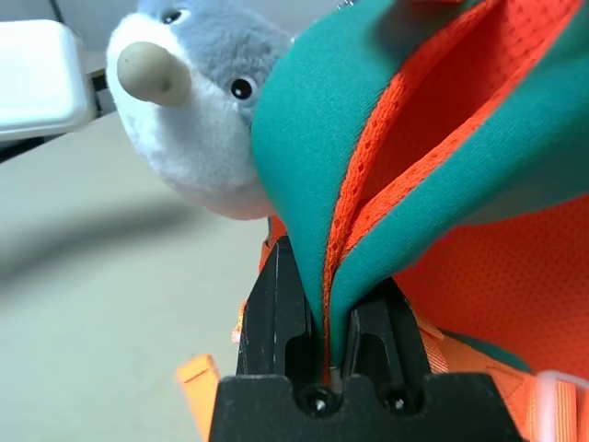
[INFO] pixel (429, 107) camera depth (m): 0.12
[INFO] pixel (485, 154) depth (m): 0.07
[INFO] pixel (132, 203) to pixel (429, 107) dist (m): 0.45
